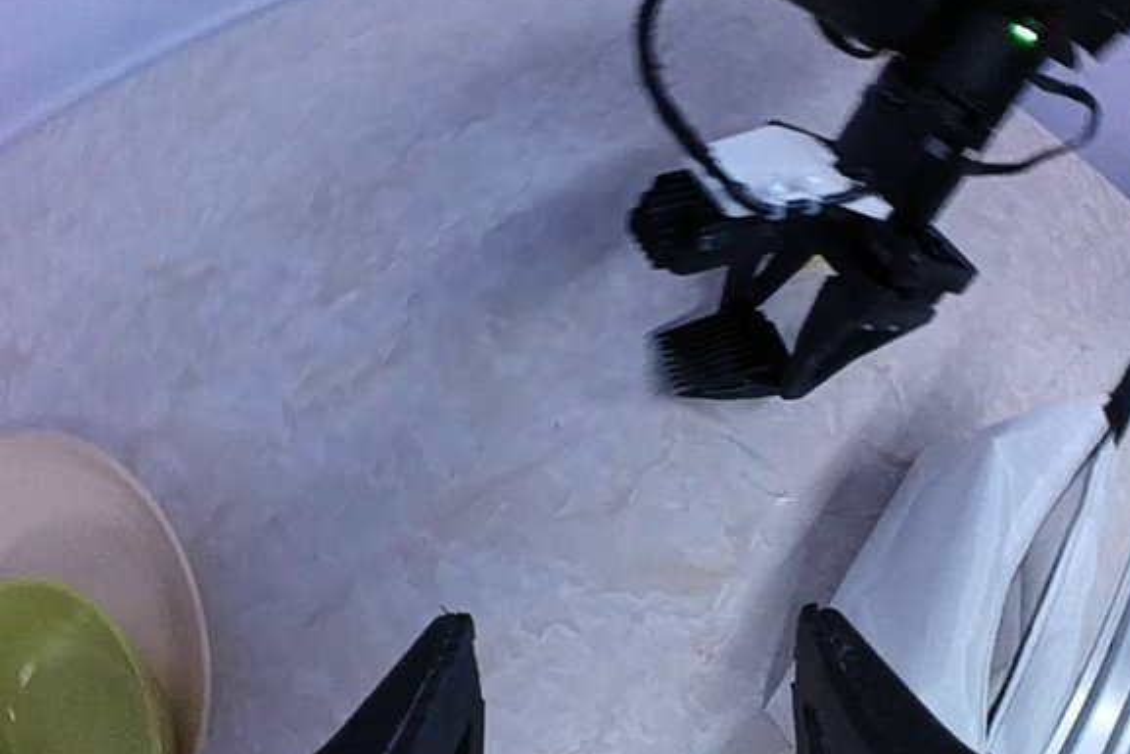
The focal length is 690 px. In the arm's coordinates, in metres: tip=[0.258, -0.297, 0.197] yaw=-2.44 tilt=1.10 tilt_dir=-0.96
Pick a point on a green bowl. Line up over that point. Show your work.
Green bowl: at (98, 692)
Where the gripper would land: (552, 706)
Offset right in the picture ≈ -0.193 m
Offset up in the picture ≈ -0.027 m (measured parallel to the ground, though from here the point appears above the landing spot)
Picture right, in the arm's axes = (cos(yaw), sin(yaw)) = (cos(-2.44), sin(-2.44)) = (-0.764, -0.645)
Picture up, in the arm's axes = (-sin(yaw), cos(yaw)) = (0.645, -0.764)
Move = offset right * picture right + offset up * picture up = -0.193 * (-0.764, -0.645) + (-0.027) * (0.645, -0.764) = (0.130, 0.145) m
New position = tip + move = (0.258, -0.297) + (0.130, 0.145) = (0.388, -0.152) m
Length of the move = sqrt(0.130^2 + 0.145^2) = 0.195 m
Lined up already (within 0.02 m)? 0.195 >= 0.02, so no
